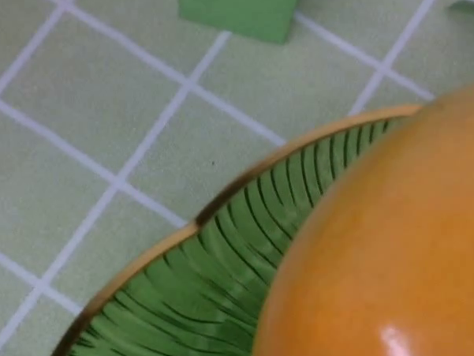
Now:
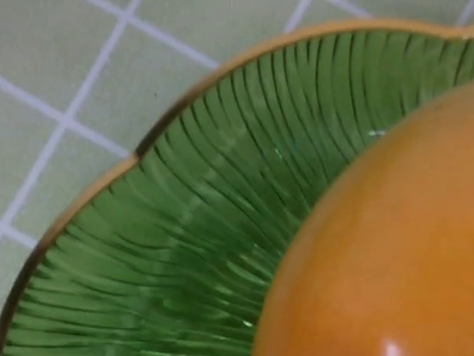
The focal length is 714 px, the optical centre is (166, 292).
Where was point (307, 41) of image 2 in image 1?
[384, 122]
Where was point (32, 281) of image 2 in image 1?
[74, 347]
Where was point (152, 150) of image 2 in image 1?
[213, 220]
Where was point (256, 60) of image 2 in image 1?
[329, 138]
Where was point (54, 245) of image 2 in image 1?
[101, 310]
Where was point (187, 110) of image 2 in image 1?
[253, 183]
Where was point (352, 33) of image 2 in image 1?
hidden
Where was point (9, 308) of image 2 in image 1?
out of view
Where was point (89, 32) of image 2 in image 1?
[148, 96]
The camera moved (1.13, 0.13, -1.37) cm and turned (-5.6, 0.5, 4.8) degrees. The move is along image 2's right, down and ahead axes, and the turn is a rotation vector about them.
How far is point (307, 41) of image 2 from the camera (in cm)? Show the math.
Same point in image 1: (384, 122)
Lens distortion: small
With the camera's turn undone = (384, 122) rotated by (5.6, -0.5, -4.8) degrees = (365, 29)
Shift in x = 365 - 307 = 58 px
Pixels from centre = 365 - 166 = 199 px
Depth = (focal length * move right - pixels from centre * move ahead) / shift = (714 * 1.13 - 199 * (-1.37)) / 58 = (806.82 - (-272.63)) / 58 = 1079.45 / 58 = 18.6 cm
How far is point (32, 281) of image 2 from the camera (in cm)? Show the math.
Same point in image 1: (74, 347)
Lens distortion: small
With the camera's turn undone = (74, 347) rotated by (5.6, -0.5, -4.8) degrees = (70, 285)
Shift in x = 70 - 32 = 38 px
Pixels from centre = 70 - 166 = -96 px
Depth = (focal length * move right - pixels from centre * move ahead) / shift = (714 * 1.13 - (-96) * (-1.37)) / 38 = (806.82 - 131.52) / 38 = 675.3 / 38 = 17.8 cm
